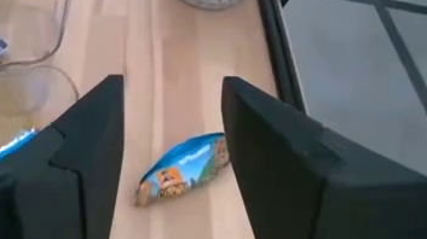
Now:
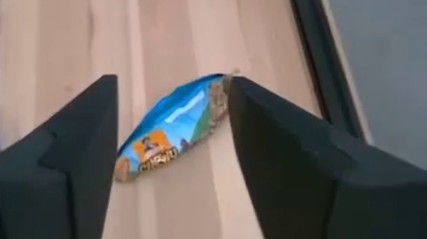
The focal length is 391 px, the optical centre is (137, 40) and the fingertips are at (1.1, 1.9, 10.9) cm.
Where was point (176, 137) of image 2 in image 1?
[186, 175]
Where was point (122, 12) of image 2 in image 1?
[150, 73]
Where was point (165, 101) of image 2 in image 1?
[179, 148]
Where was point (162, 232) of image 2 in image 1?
out of view
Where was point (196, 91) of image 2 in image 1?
[204, 143]
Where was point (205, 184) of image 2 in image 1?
[204, 218]
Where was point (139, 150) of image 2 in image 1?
[160, 178]
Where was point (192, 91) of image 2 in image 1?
[201, 143]
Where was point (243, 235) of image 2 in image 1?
out of view
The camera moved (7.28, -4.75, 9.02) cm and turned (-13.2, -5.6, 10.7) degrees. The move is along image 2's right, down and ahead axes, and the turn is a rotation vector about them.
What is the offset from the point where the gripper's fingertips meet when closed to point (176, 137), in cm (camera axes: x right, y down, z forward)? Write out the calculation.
Same point in image 1: (186, 175)
Lens distortion: small
Without the rotation = (186, 175) rotated by (13.2, 5.6, -10.7) degrees = (238, 68)
Parallax in y = 68 - 137 = -69 px
Pixels from centre = 68 - 40 = 28 px
Depth = (focal length * move down - pixels from centre * move ahead) / parallax = (391 * (-4.75) - 28 * 9.02) / (-69) = (-1857.25 - 252.56) / (-69) = -2109.81 / (-69) = 30.6 cm
Right of the camera = (x - centre x) * depth / focal length = (176 - 137) * 30.6 / 391 = 3.1 cm
Down from the camera = (y - centre y) * depth / focal length = (137 - 40) * 30.6 / 391 = 7.6 cm
From the fingertips = (right, down, depth) - fingertips = (3.1, 7.6, 30.6) - (1.1, 1.9, 10.9) = (2.0, 5.7, 19.7) cm
Between the fingers? no
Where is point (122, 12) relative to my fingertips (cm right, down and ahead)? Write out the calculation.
Same point in image 1: (150, 73)
Lens distortion: small
Without the rotation = (150, 73) rotated by (13.2, 5.6, -10.7) degrees = (186, -24)
Parallax in x = 186 - 122 = 64 px
Pixels from centre = 186 - 137 = 49 px
Depth = (focal length * move right - pixels from centre * move ahead) / parallax = (391 * 7.28 - 49 * 9.02) / 64 = (2846.48 - 441.98) / 64 = 2404.5 / 64 = 37.6 cm
Right of the camera = (x - centre x) * depth / focal length = (122 - 137) * 37.6 / 391 = -1.4 cm
Down from the camera = (y - centre y) * depth / focal length = (12 - 40) * 37.6 / 391 = -2.7 cm
From the fingertips = (right, down, depth) - fingertips = (-1.4, -2.7, 37.6) - (1.1, 1.9, 10.9) = (-2.5, -4.6, 26.7) cm
Between the fingers? no
